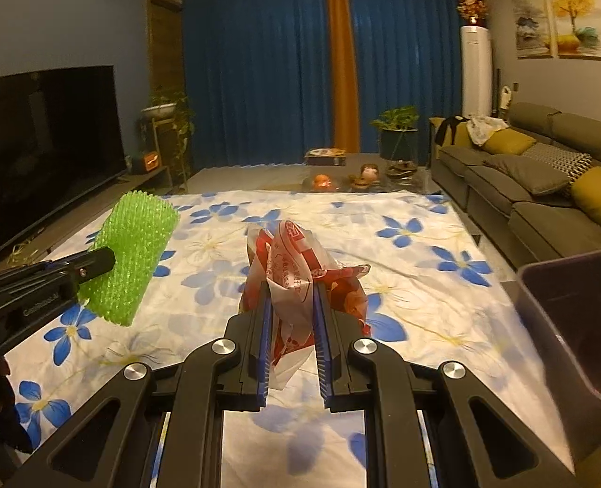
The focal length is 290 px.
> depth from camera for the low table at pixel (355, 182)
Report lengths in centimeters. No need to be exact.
About 129 centimeters.
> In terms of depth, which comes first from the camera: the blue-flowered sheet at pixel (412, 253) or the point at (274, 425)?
Pretty sure it's the point at (274, 425).
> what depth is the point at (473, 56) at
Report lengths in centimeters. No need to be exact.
About 215 centimeters.
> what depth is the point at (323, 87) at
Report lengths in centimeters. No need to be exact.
The camera is 275 centimeters from the point at (323, 87).
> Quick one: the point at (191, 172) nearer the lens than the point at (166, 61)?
no
